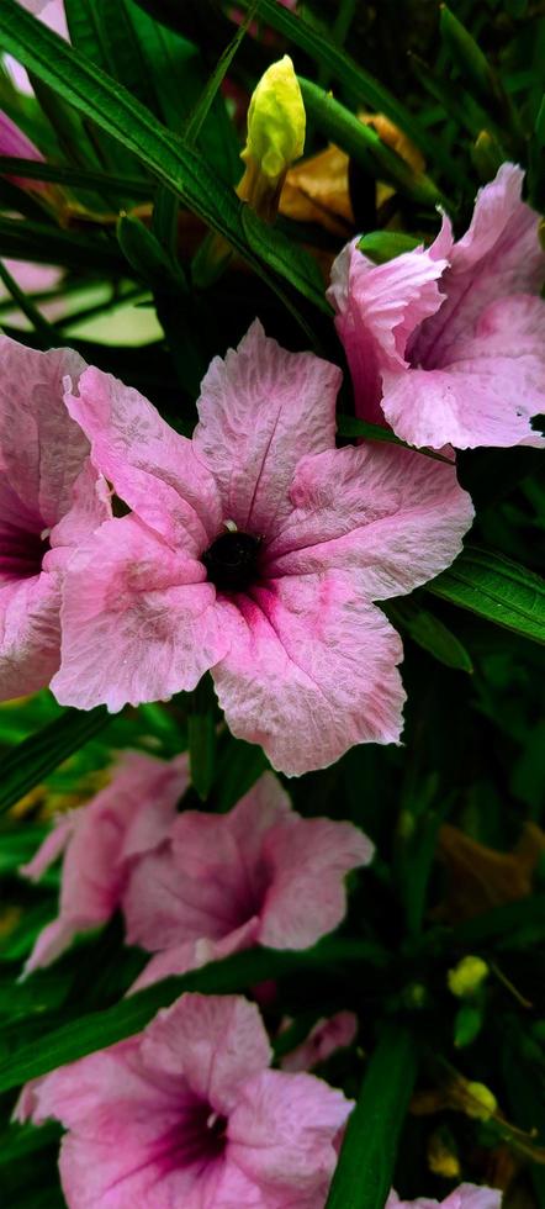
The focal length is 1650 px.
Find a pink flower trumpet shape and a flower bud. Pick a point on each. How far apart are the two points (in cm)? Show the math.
Pink flower trumpet shape: at (252, 555), depth: about 21.3 cm
Flower bud: at (273, 137), depth: about 20.7 cm
Gap in the image plane: about 5.2 cm
Depth gap = 21.3 - 20.7 = 0.6 cm
Straight-line distance = sqrt(gap in the image plane^2 + depth gap^2) = sqrt(5.2^2 + 0.6^2) = 5.2 cm
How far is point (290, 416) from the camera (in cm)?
20.5
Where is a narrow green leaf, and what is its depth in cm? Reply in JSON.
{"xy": [366, 146], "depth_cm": 22.5}
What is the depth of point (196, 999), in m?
0.244
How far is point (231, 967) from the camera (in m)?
0.257
